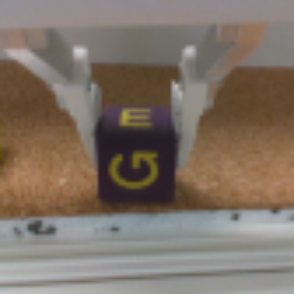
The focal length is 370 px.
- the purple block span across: 34 mm
